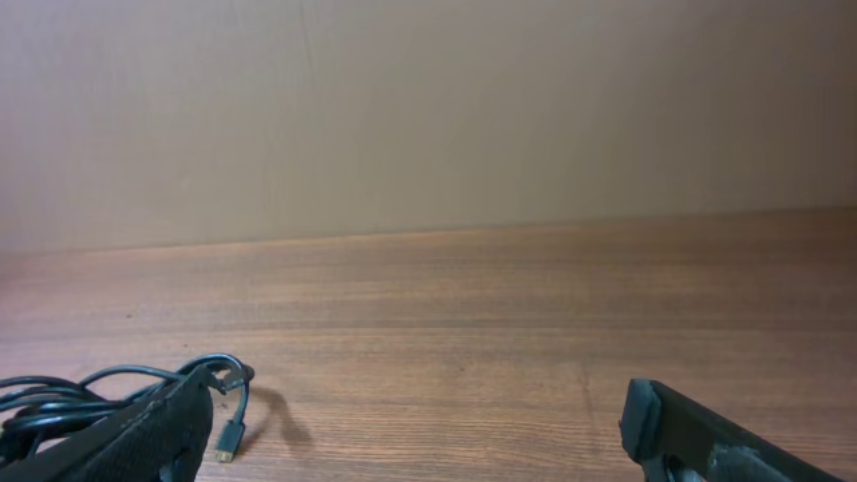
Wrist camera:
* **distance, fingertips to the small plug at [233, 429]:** 30 cm
